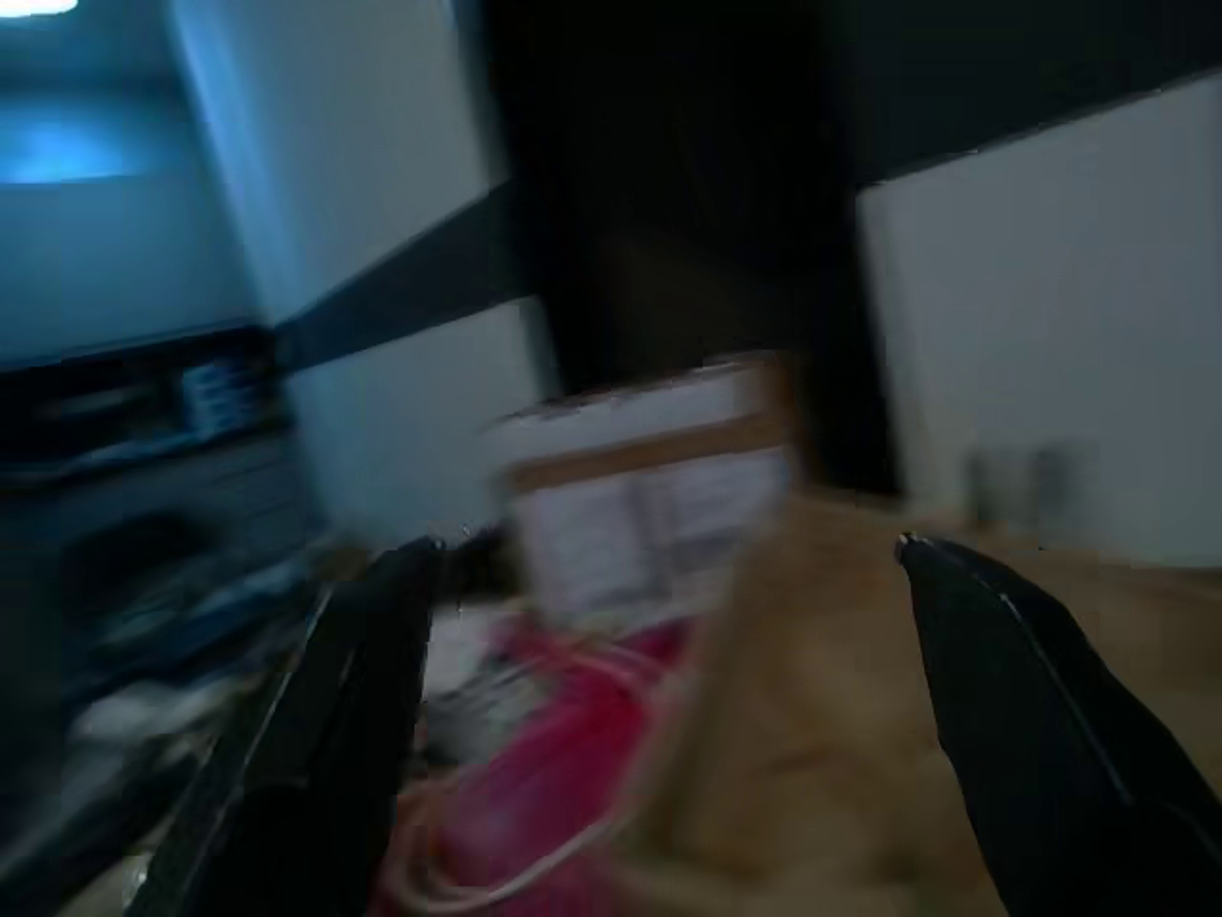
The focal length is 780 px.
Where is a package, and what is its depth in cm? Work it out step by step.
Position in the image: (638, 486)
Endpoints: (517, 535), (797, 465)
Size in the image = sqrt((797 - 517)**2 + (535 - 465)**2) = 289 px
Actual size ~ 22.1 cm
Distance = focal length * actual size / size in the image = 780 * 22.1 / 289 = 59.6 cm
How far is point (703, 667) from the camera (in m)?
0.270
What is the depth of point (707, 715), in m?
0.254
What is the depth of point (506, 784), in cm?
28.9
